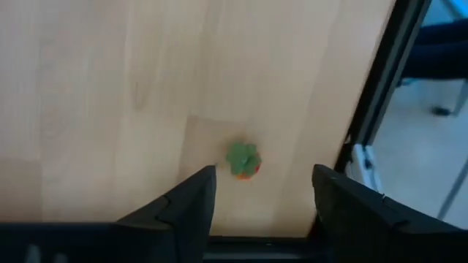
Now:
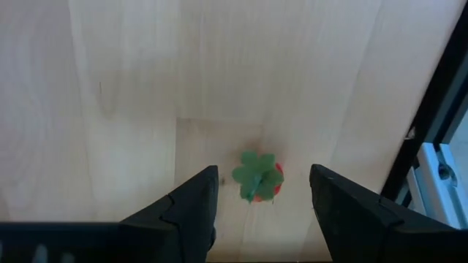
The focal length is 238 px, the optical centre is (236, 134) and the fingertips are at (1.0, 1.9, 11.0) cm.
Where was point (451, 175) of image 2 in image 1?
[372, 167]
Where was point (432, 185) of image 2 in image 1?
[360, 174]
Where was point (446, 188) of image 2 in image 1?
[368, 176]
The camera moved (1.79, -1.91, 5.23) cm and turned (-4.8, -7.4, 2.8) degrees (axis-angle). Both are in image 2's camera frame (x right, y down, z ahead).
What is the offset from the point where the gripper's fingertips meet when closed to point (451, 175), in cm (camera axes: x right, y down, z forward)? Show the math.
Match in image 1: (372, 167)
Lens distortion: small
With the camera's turn undone = (372, 167) rotated by (4.8, 7.4, -2.8) degrees = (416, 141)
Shift in x = 416 − 451 = -35 px
Pixels from centre = 416 − 236 = 180 px
Depth = (focal length × move right − pixels from centre × move ahead) / shift = (238 × 1.79 − 180 × 5.23) / (-35) = (426.02 − 941.4) / (-35) = -515.38 / (-35) = 14.7 cm
Right of the camera ≈ 13.5 cm
Down from the camera ≈ 2.6 cm
Offset = (right, down, depth) − fingertips = (13.5, 2.6, 14.7) − (1.0, 1.9, 11.0) = (12.5, 0.7, 3.7) cm
Between the fingers? no
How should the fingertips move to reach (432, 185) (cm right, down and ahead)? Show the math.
Match in image 1: (360, 174)
Lens distortion: small
With the camera's turn undone = (360, 174) rotated by (4.8, 7.4, -2.8) degrees = (402, 149)
Shift in y = 149 − 185 = -36 px
Pixels from centre = 149 − 134 = 15 px
Depth = (focal length × move down − pixels from centre × move ahead) / shift = (238 × (-1.91) − 15 × 5.23) / (-36) = (-454.58 − 78.45) / (-36) = -533.03 / (-36) = 14.8 cm
Right of the camera ≈ 12.4 cm
Down from the camera ≈ 3.3 cm
Offset = (right, down, depth) − fingertips = (12.4, 3.3, 14.8) − (1.0, 1.9, 11.0) = (11.4, 1.4, 3.8) cm
Between the fingers? no
